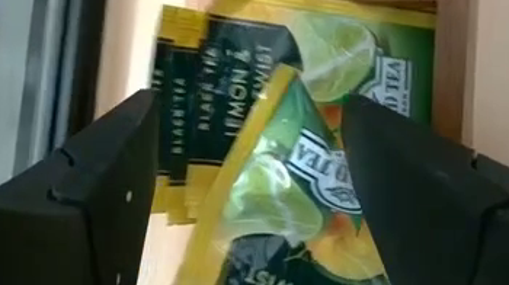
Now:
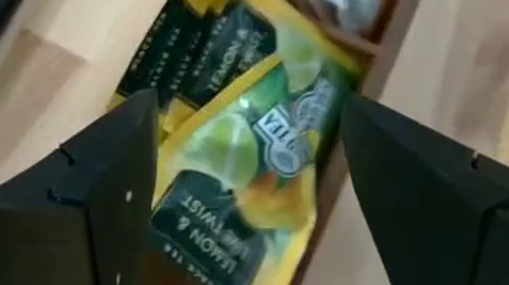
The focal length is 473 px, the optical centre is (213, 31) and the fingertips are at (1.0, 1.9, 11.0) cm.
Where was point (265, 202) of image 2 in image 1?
[352, 247]
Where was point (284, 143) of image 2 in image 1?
[331, 175]
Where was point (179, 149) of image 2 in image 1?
[219, 218]
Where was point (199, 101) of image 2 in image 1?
[220, 155]
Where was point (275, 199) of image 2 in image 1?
[362, 241]
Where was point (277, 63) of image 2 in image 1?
[290, 78]
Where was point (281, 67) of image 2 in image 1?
[298, 80]
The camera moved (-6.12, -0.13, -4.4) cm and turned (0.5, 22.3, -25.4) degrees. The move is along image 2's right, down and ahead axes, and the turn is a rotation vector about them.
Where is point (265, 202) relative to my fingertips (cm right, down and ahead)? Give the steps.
In image 1: (352, 247)
Lens distortion: small
Without the rotation = (352, 247) rotated by (-0.5, -22.3, 25.4) degrees = (63, 251)
Disparity in x = 63 - 265 = -202 px
Pixels from centre = 63 - 213 = -150 px
Depth = (focal length * move right - pixels from centre * move ahead) / disparity = (473 * (-6.12) - (-150) * (-4.4)) / (-202) = (-2894.76 - 660) / (-202) = -3554.76 / (-202) = 17.6 cm
Right of the camera = (x - centre x) * depth / focal length = (265 - 213) * 17.6 / 473 = 1.9 cm
Down from the camera = (y - centre y) * depth / focal length = (202 - 31) * 17.6 / 473 = 6.4 cm
From the fingertips = (right, down, depth) - fingertips = (1.9, 6.4, 17.6) - (1.0, 1.9, 11.0) = (0.9, 4.5, 6.6) cm
Would the fingertips close on that exact spot? no
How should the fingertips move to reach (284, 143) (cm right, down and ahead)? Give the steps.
In image 1: (331, 175)
Lens distortion: small
Without the rotation = (331, 175) rotated by (-0.5, -22.3, 25.4) degrees = (75, 177)
Disparity in x = 75 - 284 = -209 px
Pixels from centre = 75 - 213 = -138 px
Depth = (focal length * move right - pixels from centre * move ahead) / disparity = (473 * (-6.12) - (-138) * (-4.4)) / (-209) = (-2894.76 - 607.2) / (-209) = -3501.96 / (-209) = 16.8 cm
Right of the camera = (x - centre x) * depth / focal length = (284 - 213) * 16.8 / 473 = 2.5 cm
Down from the camera = (y - centre y) * depth / focal length = (143 - 31) * 16.8 / 473 = 4.0 cm
From the fingertips = (right, down, depth) - fingertips = (2.5, 4.0, 16.8) - (1.0, 1.9, 11.0) = (1.5, 2.1, 5.8) cm
Would the fingertips close on that exact spot? no
